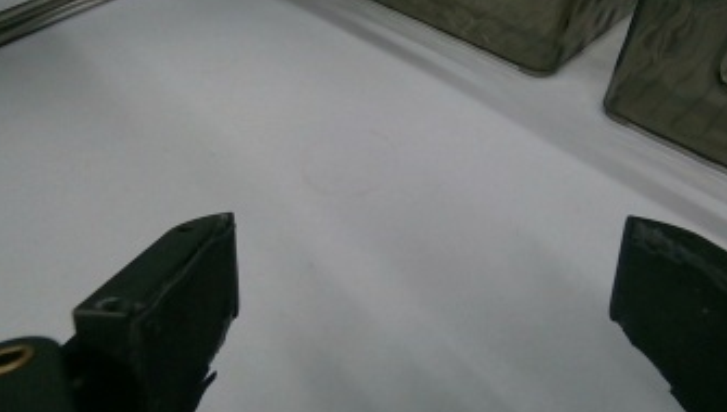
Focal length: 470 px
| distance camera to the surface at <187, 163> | 20.3 centimeters |
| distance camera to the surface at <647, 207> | 16.8 centimeters |
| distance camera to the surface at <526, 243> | 16.2 centimeters |
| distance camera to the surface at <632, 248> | 8.7 centimeters |
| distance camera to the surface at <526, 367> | 13.5 centimeters |
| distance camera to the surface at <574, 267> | 15.4 centimeters |
